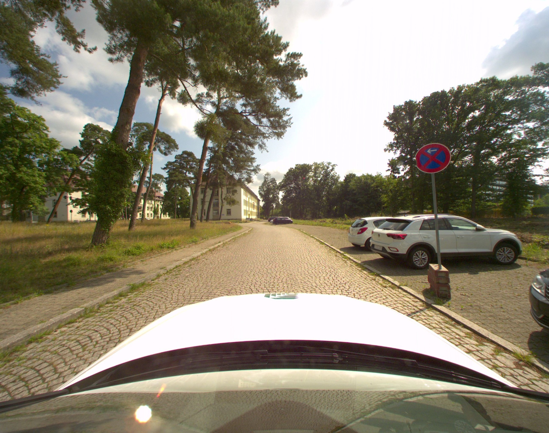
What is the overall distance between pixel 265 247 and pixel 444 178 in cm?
4588

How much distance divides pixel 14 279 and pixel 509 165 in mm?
54506

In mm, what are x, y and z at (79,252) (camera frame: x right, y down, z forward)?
(-7114, 1324, 7360)

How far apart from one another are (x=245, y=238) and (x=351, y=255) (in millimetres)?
8793

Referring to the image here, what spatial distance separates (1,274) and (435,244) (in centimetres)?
1110

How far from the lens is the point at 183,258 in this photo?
796 cm

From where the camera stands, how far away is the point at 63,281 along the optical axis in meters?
4.72

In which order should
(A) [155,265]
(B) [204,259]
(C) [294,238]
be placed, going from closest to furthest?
(A) [155,265], (B) [204,259], (C) [294,238]

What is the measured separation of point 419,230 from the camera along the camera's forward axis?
7078 millimetres

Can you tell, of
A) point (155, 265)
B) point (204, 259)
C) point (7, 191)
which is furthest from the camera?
point (7, 191)

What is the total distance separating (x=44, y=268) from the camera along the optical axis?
5.14 meters

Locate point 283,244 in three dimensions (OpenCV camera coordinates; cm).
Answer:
(30, 160, 1123)

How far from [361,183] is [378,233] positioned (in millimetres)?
72250

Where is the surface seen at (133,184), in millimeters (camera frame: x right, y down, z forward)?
(-6132, -1315, 8726)

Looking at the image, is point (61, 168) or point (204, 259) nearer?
point (204, 259)

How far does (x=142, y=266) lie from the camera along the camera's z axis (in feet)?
21.5

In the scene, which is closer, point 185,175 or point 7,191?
point 7,191

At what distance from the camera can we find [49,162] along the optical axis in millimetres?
32932

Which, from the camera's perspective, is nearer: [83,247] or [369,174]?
[83,247]

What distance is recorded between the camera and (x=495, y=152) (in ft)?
117

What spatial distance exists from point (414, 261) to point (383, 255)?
79 centimetres

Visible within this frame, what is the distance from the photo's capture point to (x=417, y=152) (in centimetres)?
423

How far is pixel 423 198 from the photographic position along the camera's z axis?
4658cm
